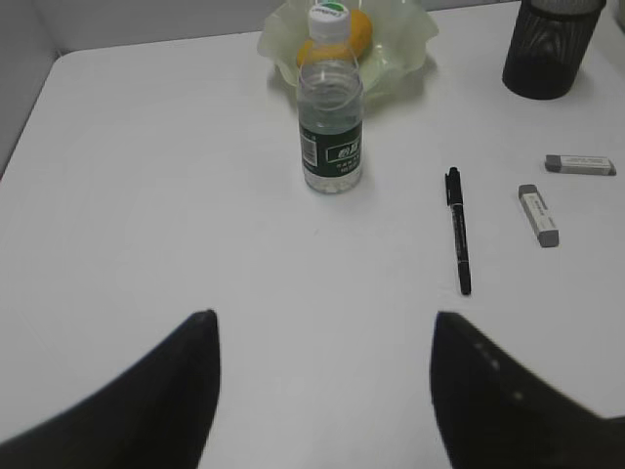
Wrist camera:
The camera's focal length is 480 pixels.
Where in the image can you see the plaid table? not visible
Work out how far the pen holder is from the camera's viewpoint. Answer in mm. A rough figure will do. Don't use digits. five hundred four millimetres
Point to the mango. (360, 31)
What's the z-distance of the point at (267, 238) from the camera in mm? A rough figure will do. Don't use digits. four hundred forty-six millimetres
